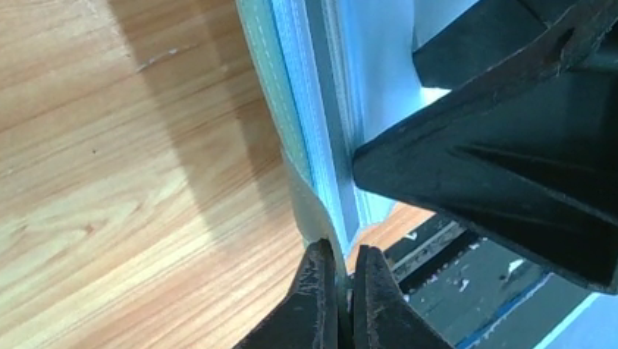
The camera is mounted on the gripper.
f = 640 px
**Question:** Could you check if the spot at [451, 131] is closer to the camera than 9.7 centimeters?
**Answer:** No

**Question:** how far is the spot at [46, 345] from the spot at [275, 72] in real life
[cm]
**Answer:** Approx. 11 centimeters

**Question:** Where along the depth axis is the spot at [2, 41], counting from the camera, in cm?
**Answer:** Approx. 15 centimeters

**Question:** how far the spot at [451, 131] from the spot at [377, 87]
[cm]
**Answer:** Approx. 4 centimeters

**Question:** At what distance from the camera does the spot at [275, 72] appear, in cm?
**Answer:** Approx. 15 centimeters

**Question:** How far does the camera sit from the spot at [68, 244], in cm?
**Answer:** Approx. 18 centimeters

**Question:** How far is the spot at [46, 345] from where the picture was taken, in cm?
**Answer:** Approx. 19 centimeters

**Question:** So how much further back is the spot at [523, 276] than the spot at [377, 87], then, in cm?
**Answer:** Approx. 16 centimeters

